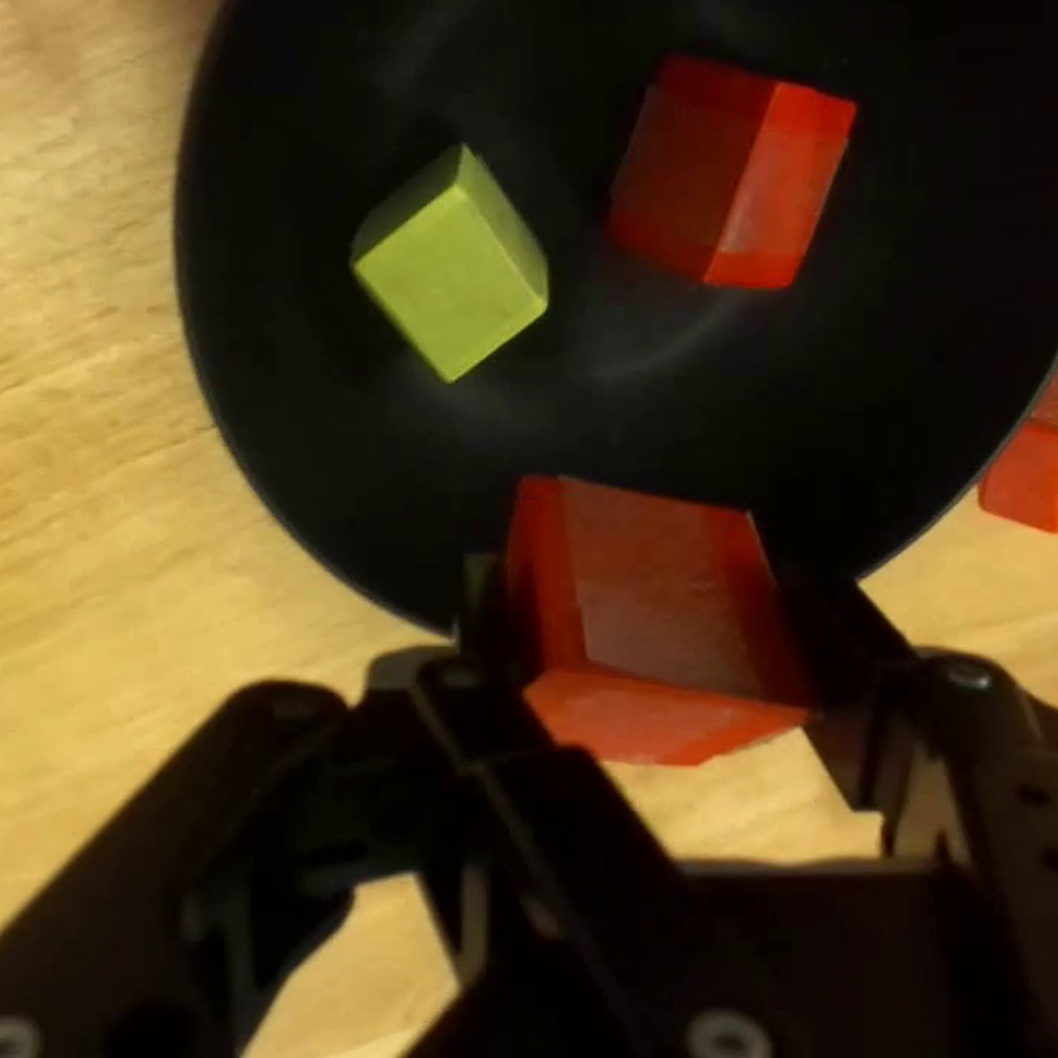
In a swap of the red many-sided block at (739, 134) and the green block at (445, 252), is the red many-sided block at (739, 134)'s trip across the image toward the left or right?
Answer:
left
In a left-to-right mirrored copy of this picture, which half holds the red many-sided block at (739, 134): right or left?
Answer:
left
